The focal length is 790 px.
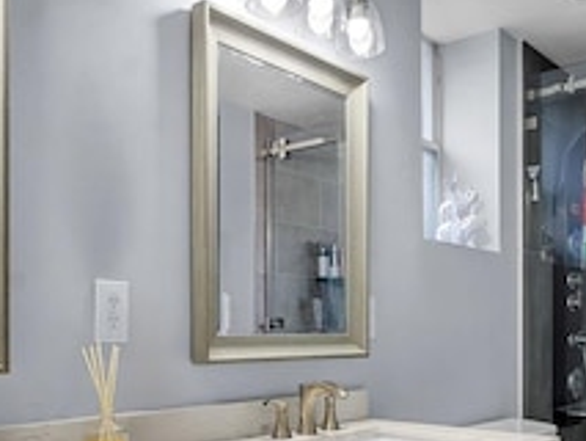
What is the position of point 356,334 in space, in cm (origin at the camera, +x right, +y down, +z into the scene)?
(17, 33, 223)

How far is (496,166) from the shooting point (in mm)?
3219

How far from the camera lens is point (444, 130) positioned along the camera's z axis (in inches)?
133

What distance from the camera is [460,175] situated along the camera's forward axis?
3291 mm

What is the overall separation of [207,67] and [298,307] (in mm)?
655

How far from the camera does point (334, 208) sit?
223 cm

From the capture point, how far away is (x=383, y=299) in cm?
240

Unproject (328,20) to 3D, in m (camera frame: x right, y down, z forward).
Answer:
(0.09, -0.52, 2.19)

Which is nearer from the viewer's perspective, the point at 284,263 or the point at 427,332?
the point at 284,263

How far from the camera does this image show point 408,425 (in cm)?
207

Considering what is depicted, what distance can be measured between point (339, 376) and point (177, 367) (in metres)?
0.62

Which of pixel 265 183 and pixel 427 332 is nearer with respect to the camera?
pixel 265 183

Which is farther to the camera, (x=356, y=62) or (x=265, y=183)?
(x=356, y=62)

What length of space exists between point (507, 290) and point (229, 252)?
166 centimetres

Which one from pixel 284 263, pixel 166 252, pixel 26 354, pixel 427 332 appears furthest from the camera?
pixel 427 332

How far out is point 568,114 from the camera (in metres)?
3.52

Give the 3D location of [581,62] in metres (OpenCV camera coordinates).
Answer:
(1.27, -0.69, 3.70)

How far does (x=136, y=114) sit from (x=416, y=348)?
4.29ft

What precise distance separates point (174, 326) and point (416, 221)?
3.66 ft

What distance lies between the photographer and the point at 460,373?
2.80 m

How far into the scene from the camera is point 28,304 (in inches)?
56.3

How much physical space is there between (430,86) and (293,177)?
4.85 ft

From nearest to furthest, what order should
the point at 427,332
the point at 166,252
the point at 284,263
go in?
the point at 166,252
the point at 284,263
the point at 427,332
